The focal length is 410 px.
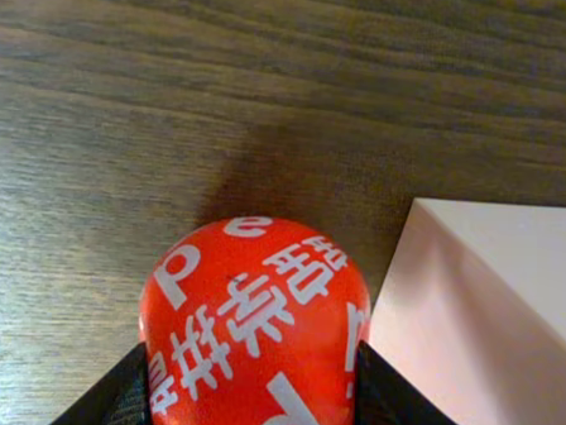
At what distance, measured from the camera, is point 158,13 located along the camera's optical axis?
90 mm

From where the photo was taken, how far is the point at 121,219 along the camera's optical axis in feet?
0.37

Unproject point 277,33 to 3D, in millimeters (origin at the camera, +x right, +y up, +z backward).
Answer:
(-2, 42, -97)

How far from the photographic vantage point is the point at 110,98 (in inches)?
3.82

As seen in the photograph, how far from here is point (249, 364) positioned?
2.71 inches

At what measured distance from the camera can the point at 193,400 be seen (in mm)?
69

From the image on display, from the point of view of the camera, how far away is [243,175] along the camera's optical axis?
0.372 feet

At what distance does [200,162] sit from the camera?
109 millimetres

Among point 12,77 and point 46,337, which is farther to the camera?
point 46,337

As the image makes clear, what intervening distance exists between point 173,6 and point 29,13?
3.1 centimetres

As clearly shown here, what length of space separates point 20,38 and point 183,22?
36 mm

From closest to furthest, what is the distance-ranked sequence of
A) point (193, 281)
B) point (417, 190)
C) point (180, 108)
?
point (193, 281) < point (180, 108) < point (417, 190)

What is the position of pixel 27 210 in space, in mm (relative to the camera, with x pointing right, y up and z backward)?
(-70, 1, -107)

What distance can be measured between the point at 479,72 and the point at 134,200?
0.10 metres

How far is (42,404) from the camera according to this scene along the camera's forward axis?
0.14 meters

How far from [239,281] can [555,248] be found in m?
0.09

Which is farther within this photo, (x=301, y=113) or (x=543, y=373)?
(x=301, y=113)

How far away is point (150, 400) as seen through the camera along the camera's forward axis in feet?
0.25

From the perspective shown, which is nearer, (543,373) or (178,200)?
(543,373)

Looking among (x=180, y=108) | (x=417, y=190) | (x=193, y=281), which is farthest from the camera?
(x=417, y=190)

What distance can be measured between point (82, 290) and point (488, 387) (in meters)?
0.11

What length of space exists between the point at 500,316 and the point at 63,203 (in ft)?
0.36

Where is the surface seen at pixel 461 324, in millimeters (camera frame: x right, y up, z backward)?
(43, -27, -101)
